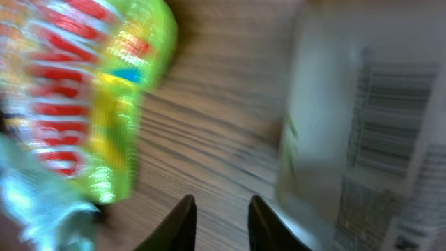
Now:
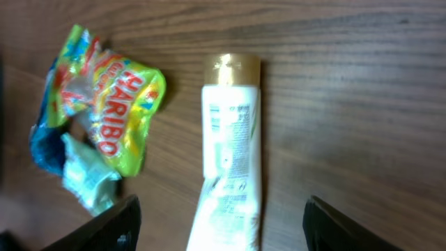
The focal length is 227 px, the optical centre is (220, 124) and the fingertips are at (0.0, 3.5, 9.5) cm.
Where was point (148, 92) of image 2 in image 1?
[128, 41]
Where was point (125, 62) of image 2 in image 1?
out of view
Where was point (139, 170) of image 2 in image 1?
[128, 189]
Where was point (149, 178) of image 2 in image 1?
[148, 200]
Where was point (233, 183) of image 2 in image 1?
out of view
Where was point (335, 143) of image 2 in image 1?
out of view
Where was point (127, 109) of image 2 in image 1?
[84, 82]
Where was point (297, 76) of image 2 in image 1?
out of view
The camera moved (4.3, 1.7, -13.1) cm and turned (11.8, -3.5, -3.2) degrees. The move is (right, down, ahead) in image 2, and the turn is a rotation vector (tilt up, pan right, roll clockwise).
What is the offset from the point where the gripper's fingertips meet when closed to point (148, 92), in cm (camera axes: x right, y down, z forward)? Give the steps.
Same point in image 1: (128, 41)
Lens distortion: small
Without the rotation = (128, 41) rotated by (-11.8, 3.5, 3.2) degrees = (151, 88)
Disparity in y = 88 - 92 = -4 px, too small to triangulate
Estimated depth ≈ 24.6 cm
Right of the camera = (x - centre x) × depth / focal length = (148 - 220) × 24.6 / 227 = -7.8 cm
Down from the camera = (y - centre y) × depth / focal length = (92 - 124) × 24.6 / 227 = -3.5 cm
From the fingertips = (right, down, depth) - fingertips = (-7.8, -3.5, 24.6) - (0.0, 3.5, 9.5) = (-7.8, -7.0, 15.1) cm
Between the fingers? no
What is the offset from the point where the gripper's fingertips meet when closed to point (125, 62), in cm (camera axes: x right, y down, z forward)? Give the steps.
Same point in image 1: out of view, so can't triangulate
Estimated depth ≈ 24.4 cm
Right of the camera ≈ -10.4 cm
Down from the camera ≈ -6.7 cm
From the fingertips = (right, down, depth) - fingertips = (-10.4, -6.7, 24.4) - (0.0, 3.5, 9.5) = (-10.4, -10.2, 14.9) cm
Between the fingers? no
